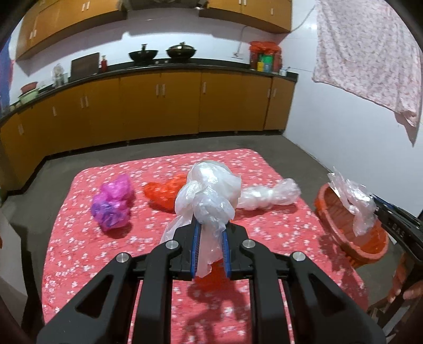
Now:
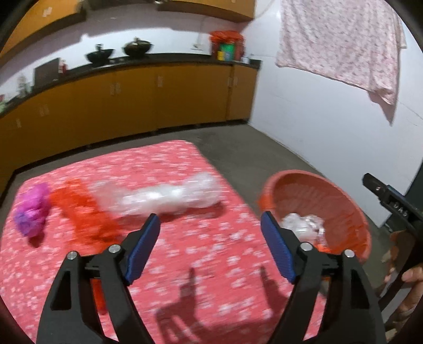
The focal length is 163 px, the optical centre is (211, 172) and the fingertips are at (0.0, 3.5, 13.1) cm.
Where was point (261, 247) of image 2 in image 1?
[322, 235]
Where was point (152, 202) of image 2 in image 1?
[254, 199]
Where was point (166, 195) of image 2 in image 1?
[263, 194]
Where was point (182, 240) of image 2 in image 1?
[272, 228]
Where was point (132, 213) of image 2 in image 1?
[240, 206]
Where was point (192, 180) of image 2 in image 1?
[280, 184]
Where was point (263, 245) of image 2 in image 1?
[323, 233]
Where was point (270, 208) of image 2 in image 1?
[325, 209]
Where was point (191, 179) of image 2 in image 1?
[278, 183]
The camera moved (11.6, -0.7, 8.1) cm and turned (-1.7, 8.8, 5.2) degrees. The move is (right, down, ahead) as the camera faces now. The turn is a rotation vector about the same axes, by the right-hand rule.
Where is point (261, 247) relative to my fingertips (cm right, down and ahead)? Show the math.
Same point in image 1: (322, 235)
Lens distortion: too large to triangulate
Estimated depth: about 20.2 cm
Right of the camera: about 7.0 cm
Down from the camera: about 10.5 cm
From the fingertips = (right, down, depth) - fingertips = (7.0, 10.5, 20.2) - (0.0, 3.5, 13.1) = (7.0, 7.0, 7.1) cm
Between the fingers? no
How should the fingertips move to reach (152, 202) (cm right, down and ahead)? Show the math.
Same point in image 1: (254, 199)
Lens distortion: too large to triangulate
Estimated depth: about 20.6 cm
Right of the camera: about -8.0 cm
Down from the camera: about 4.1 cm
From the fingertips = (right, down, depth) - fingertips = (-8.0, 4.1, 20.6) - (0.0, 3.5, 13.1) = (-8.0, 0.6, 7.5) cm
Between the fingers? no
